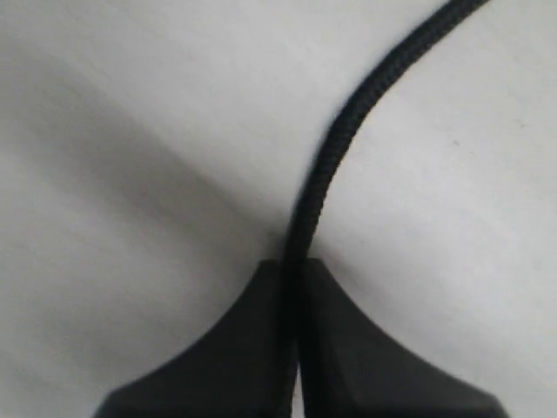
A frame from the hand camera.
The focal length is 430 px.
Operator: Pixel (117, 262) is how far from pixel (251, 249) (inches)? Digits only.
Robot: 1.5
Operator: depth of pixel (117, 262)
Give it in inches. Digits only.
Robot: 4.9
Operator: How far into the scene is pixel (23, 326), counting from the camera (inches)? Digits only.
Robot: 4.9
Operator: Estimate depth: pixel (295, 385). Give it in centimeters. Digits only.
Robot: 13.2
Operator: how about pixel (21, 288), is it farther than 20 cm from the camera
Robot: No
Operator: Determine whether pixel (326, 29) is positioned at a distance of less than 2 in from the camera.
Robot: No
